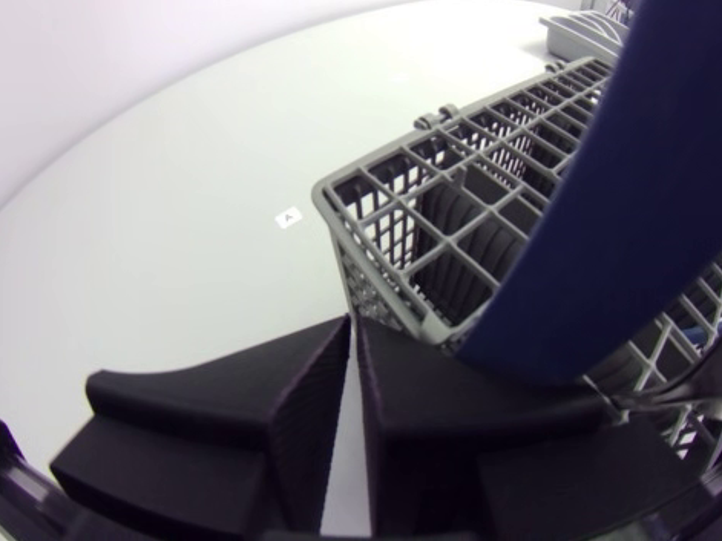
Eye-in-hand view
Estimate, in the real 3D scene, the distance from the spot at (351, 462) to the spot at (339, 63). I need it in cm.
about 43.7 cm

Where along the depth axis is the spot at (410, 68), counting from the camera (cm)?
about 37.9 cm

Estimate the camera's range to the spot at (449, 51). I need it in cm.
about 40.8 cm

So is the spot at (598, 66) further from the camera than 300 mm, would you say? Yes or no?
no

